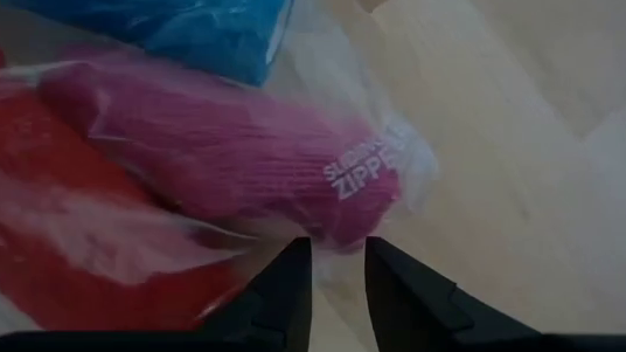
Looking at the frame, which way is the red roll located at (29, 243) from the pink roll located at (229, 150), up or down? Down.
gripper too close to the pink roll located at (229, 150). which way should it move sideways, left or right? Right.
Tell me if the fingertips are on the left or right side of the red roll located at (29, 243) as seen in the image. Right.
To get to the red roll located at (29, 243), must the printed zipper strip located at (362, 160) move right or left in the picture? Left.
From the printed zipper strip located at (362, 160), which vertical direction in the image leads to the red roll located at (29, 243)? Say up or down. Down.
